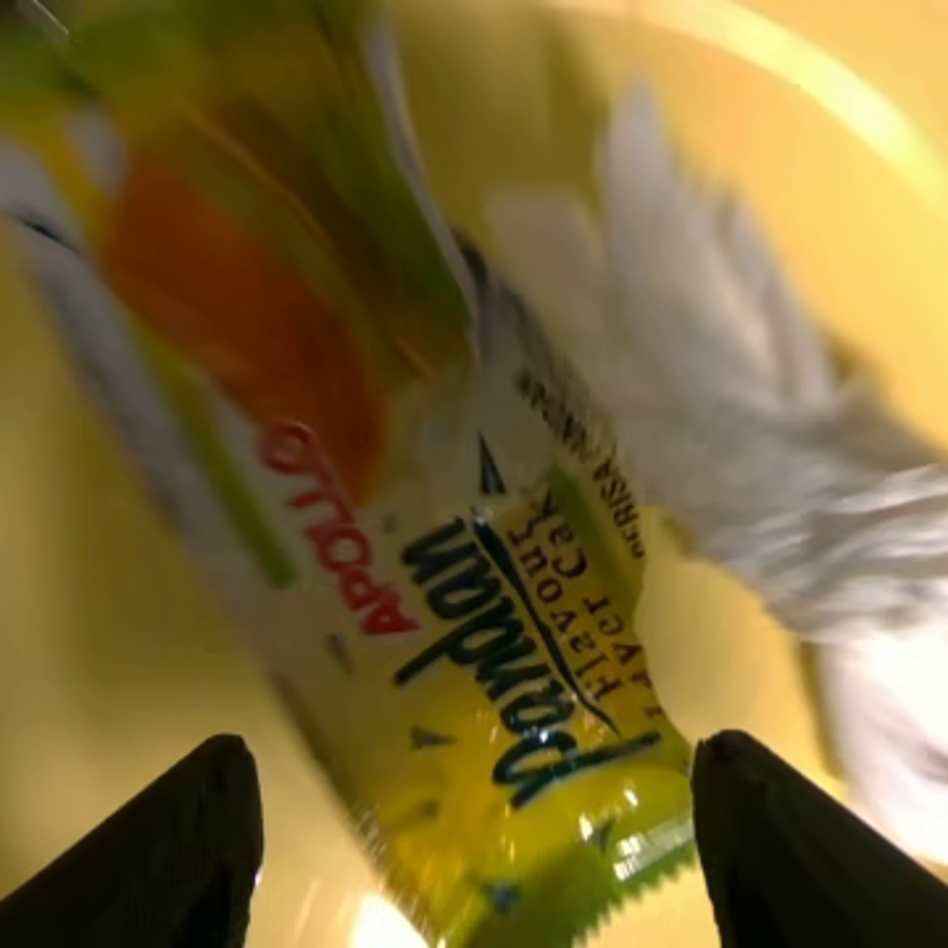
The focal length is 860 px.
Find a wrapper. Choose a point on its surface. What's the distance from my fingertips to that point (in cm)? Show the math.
Where the fingertips would meet: at (461, 778), depth ≈ 9.5 cm
Wrapper: at (348, 412), depth ≈ 10.9 cm
Forward = object depth − fingertip depth = 10.9 − 9.5 = 1.4 cm
Right of the fingertips ≈ -1.4 cm
Down from the fingertips ≈ -4.2 cm
Straight-line distance = √(forward² + right² + down²) = √(1.4² + (-1.4)² + (-4.2)²) = 4.6 cm
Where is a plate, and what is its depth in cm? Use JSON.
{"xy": [22, 667], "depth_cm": 11.0}
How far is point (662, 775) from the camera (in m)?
0.12
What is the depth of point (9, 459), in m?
0.11
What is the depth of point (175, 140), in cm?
10.2
